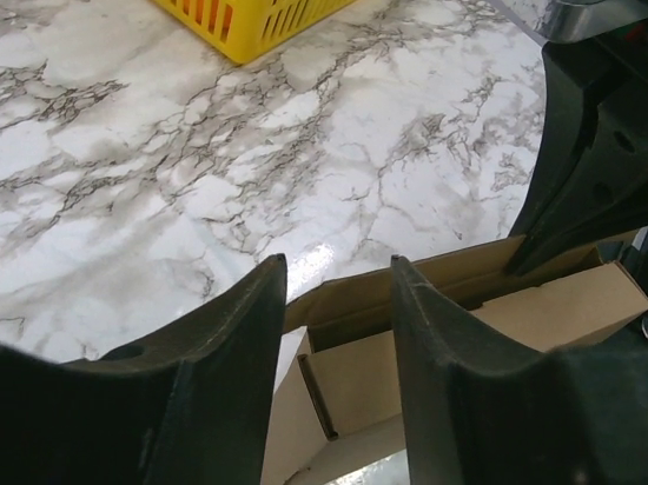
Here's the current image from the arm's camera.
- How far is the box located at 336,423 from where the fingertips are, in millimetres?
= 54
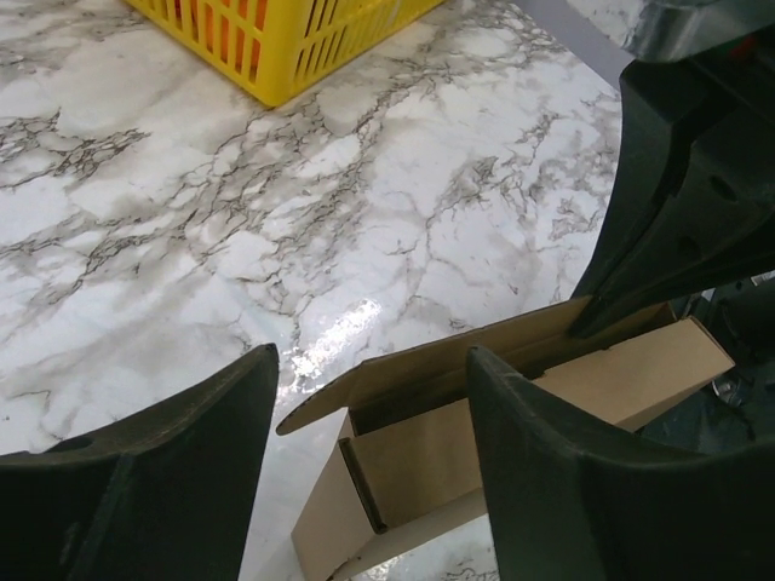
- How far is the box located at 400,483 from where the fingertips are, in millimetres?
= 41
